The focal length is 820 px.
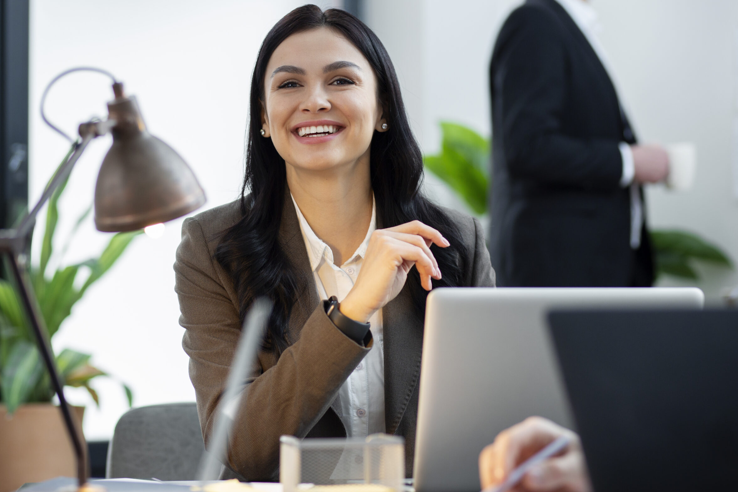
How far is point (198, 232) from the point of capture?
1530 mm

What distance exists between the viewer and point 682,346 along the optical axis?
0.57 m

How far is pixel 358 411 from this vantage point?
4.72 ft

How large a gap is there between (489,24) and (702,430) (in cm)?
370

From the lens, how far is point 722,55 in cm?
318

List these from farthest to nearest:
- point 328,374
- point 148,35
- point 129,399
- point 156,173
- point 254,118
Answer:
point 148,35 → point 129,399 → point 254,118 → point 328,374 → point 156,173

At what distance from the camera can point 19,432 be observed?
9.12ft

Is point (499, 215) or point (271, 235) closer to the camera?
point (271, 235)

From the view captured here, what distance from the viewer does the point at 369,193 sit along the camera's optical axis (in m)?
1.72

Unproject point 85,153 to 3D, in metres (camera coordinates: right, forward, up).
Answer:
(-1.11, 3.20, 0.36)

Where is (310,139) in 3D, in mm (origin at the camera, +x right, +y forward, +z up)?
(-112, 1566, 203)

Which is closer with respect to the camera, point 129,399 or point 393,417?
point 393,417

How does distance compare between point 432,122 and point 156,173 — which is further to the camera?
point 432,122

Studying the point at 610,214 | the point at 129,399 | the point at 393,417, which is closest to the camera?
the point at 393,417

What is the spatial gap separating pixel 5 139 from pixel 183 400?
128 centimetres

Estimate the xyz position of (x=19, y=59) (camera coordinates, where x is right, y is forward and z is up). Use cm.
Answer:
(-135, 319, 72)

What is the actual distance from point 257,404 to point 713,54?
269 cm

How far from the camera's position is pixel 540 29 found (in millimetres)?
2255

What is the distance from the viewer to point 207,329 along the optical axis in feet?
4.62

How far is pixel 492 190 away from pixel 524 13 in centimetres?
53

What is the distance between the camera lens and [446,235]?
1636mm

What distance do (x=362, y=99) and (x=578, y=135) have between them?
3.11 ft

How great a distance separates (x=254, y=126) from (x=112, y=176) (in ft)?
2.83
